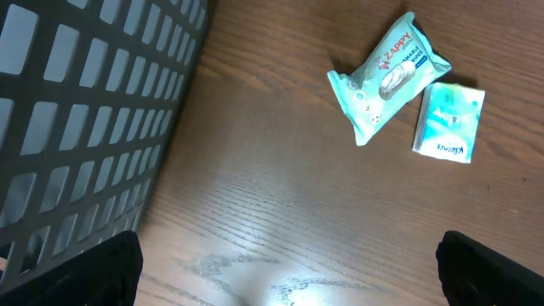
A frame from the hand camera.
For the TCP to aim directly at the teal wipes pack at 401,68, the required in-plane correction is 0.110 metres right and 0.004 metres up.
Along the gripper's pointing direction, the teal wipes pack at 401,68 lies ahead of the fingertips by 0.226 metres.
The teal tissue pack at 452,102 lies to the gripper's right.
For the fingertips to be even with the teal tissue pack at 452,102, the arm must advance 0.218 metres.
